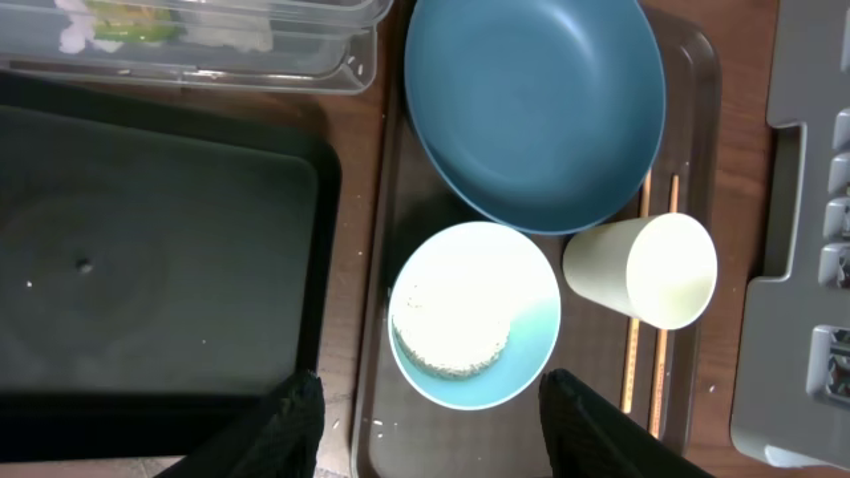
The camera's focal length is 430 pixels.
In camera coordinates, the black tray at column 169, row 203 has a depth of 25.7 cm.
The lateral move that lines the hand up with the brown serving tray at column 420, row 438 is 0.5 cm to the left.
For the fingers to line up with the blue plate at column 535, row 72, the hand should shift 8.4 cm to the right.
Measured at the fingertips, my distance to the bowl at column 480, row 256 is 21.1 cm.
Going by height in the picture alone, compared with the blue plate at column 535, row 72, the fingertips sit lower.
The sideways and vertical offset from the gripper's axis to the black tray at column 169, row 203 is 15.5 cm to the left and 2.1 cm down.
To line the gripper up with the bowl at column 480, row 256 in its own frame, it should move 3.7 cm to the right and 7.1 cm down.
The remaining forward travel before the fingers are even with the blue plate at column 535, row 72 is 28.6 cm.
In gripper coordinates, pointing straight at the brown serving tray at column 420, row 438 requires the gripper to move down.
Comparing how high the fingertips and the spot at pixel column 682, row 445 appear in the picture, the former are higher.
